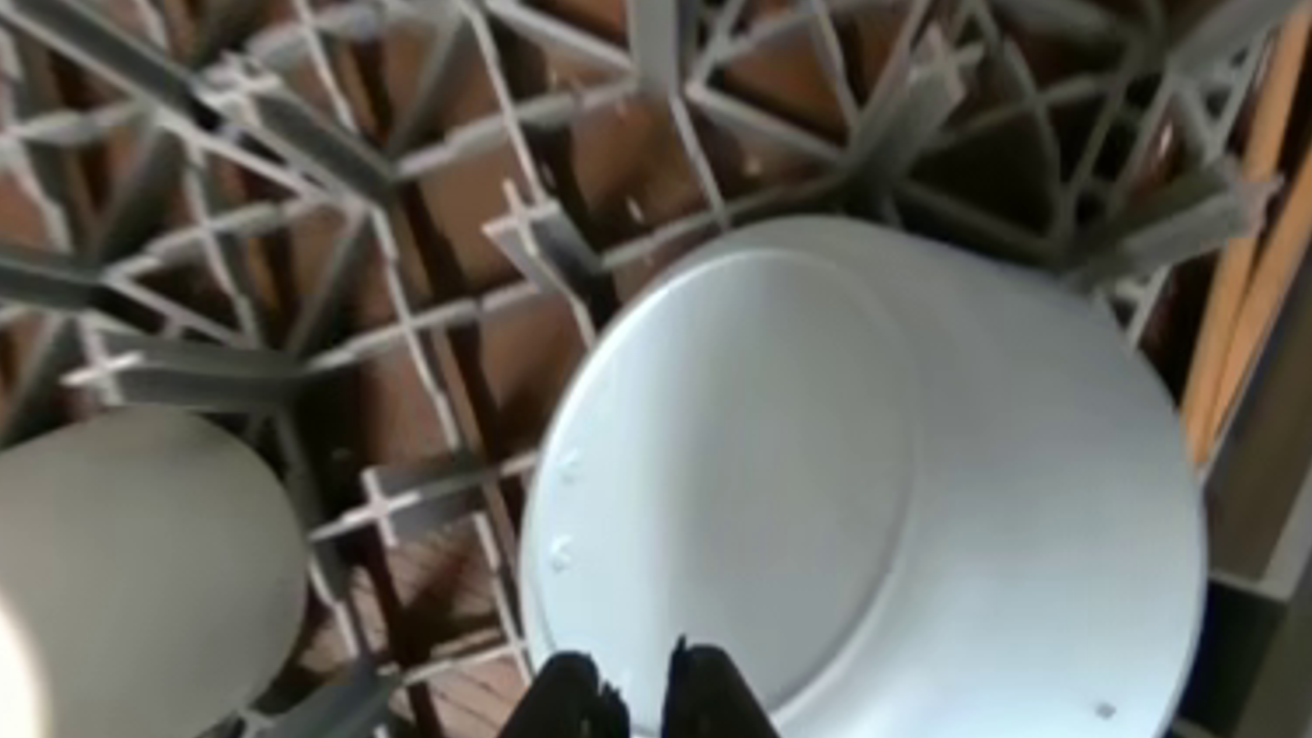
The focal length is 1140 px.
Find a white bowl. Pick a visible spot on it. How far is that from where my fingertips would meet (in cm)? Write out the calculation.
Where the fingertips would meet: at (609, 711), depth ≈ 9.5 cm
White bowl: at (865, 484), depth ≈ 16.4 cm
Forward = object depth - fingertip depth = 16.4 - 9.5 = 6.9 cm
Right of the fingertips ≈ 3.6 cm
Down from the fingertips ≈ -0.8 cm
Total distance = sqrt(forward^2 + right^2 + down^2) = sqrt(6.9^2 + 3.6^2 + (-0.8)^2) = 7.8 cm
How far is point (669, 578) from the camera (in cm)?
17.9
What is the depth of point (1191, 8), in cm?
26.4
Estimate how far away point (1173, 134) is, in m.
0.261
